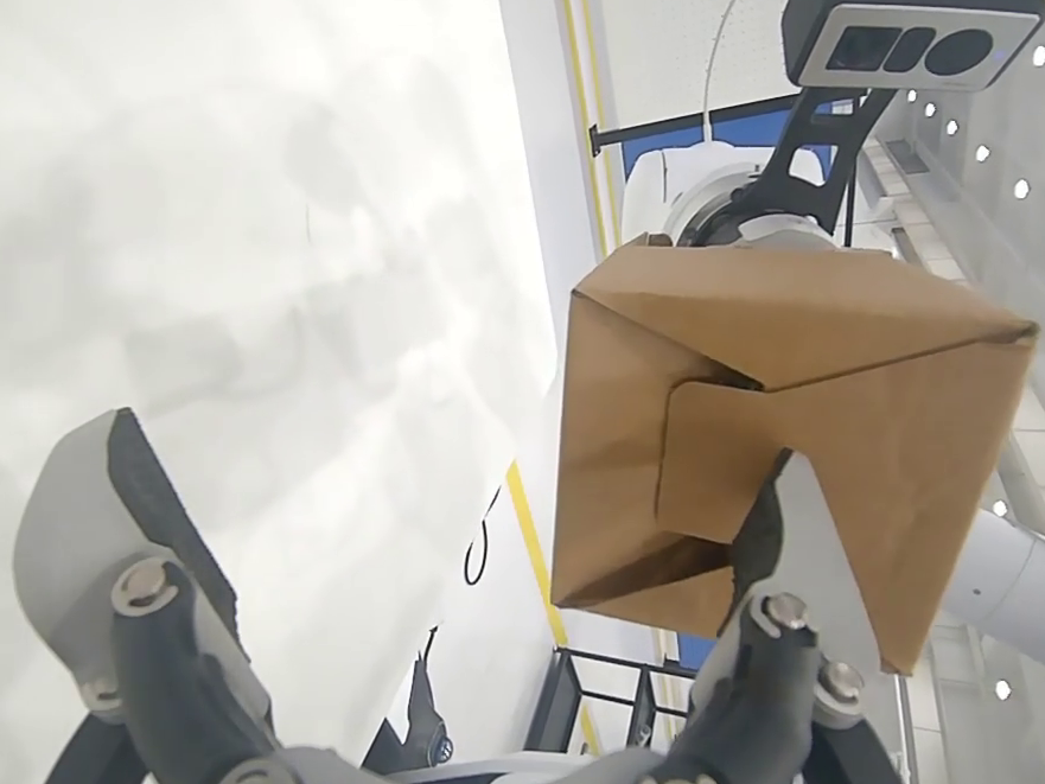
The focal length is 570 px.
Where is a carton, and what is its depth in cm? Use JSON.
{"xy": [816, 383], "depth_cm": 11.4}
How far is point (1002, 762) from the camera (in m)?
3.863
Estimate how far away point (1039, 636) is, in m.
0.393
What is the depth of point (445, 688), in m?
1.685
